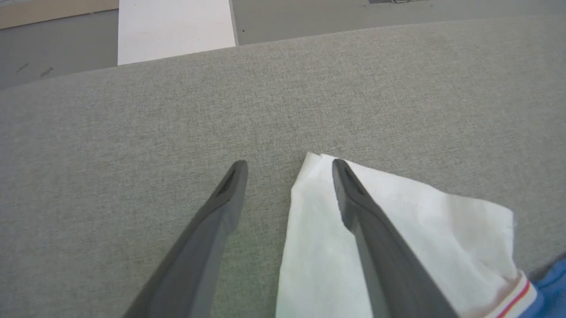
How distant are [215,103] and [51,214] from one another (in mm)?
122

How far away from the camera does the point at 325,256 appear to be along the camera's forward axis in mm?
123

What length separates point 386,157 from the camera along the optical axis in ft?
0.464

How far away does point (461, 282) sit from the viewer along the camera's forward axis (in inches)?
4.73

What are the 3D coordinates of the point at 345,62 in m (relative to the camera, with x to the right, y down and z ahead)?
(0.049, -0.067, 0.163)

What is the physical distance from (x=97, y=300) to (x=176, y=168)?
0.278 feet

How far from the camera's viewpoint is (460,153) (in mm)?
145

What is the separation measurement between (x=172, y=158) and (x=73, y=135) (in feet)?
0.234

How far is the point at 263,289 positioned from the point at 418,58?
200 mm

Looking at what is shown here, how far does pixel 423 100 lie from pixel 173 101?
7.03 inches

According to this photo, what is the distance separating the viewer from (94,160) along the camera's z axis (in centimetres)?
13.4

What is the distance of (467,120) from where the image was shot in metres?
0.152

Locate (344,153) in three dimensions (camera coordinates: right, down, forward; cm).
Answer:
(4.1, 0.2, 14.1)

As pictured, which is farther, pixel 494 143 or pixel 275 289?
pixel 494 143

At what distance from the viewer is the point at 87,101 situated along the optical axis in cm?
14.7

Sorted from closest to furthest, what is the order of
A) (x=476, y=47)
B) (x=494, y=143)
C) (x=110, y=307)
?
(x=110, y=307) < (x=494, y=143) < (x=476, y=47)

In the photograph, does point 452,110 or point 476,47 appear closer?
point 452,110

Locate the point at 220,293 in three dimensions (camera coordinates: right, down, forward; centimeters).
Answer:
(-3.3, 7.9, 11.7)

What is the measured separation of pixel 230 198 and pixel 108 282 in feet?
0.330

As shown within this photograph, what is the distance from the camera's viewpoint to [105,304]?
0.113 metres

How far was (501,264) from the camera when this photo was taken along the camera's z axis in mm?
124

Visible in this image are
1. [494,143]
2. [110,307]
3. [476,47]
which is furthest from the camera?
[476,47]

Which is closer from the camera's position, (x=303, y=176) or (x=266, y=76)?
(x=303, y=176)
